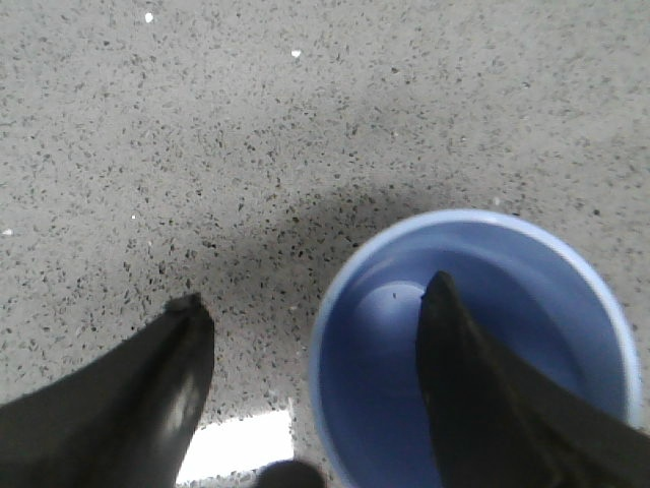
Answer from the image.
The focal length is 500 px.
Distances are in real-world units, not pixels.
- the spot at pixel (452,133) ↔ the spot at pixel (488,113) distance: 0.8 inches.
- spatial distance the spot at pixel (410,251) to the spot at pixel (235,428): 4.5 inches.
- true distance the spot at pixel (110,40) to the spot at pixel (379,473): 9.0 inches.
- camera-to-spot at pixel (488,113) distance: 9.5 inches.
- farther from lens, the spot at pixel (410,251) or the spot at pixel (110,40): The spot at pixel (110,40).
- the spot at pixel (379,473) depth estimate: 5.3 inches.
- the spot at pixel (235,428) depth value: 8.6 inches.
